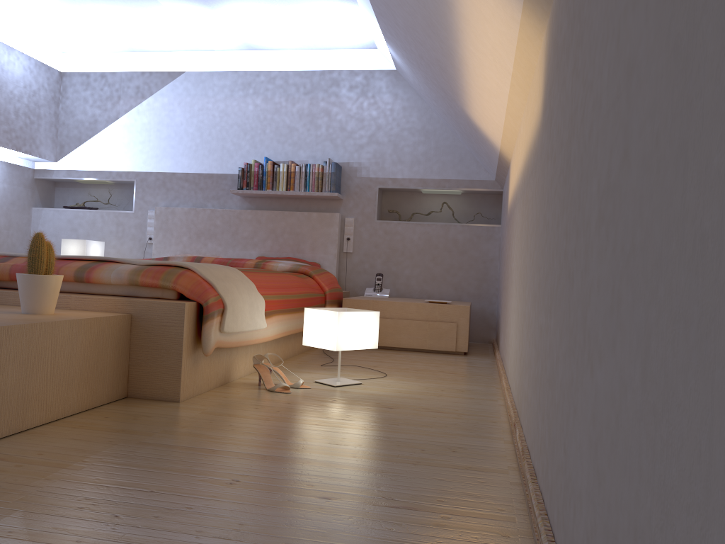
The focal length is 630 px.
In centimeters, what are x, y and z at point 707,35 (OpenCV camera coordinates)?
(25, -17, 46)

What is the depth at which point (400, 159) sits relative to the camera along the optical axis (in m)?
5.18

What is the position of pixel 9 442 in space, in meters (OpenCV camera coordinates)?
(-0.93, 0.45, 1.66)

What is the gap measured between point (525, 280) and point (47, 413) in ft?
5.10

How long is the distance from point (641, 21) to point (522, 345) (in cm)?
155

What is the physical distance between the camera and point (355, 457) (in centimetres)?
169

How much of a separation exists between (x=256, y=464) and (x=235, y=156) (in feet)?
13.8

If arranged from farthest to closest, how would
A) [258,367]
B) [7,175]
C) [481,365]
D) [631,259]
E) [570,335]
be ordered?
[7,175], [481,365], [258,367], [570,335], [631,259]

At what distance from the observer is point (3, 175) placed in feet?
17.8

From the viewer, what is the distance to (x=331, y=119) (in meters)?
5.29

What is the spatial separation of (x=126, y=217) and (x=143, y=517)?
4816mm

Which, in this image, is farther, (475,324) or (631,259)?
(475,324)

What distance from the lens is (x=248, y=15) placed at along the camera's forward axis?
4.69 m

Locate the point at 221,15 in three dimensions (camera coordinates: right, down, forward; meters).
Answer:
(-1.06, -1.92, 4.70)

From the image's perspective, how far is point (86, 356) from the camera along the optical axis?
2.04 meters

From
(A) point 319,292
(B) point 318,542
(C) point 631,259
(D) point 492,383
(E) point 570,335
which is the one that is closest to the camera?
(C) point 631,259

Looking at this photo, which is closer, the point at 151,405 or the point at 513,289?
the point at 151,405

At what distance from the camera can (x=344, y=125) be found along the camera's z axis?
208 inches

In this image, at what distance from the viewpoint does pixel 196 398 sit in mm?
2343

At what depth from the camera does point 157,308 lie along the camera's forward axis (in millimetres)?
2276

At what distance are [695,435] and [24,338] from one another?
177 centimetres

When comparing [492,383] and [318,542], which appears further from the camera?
[492,383]

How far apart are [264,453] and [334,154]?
3.89m
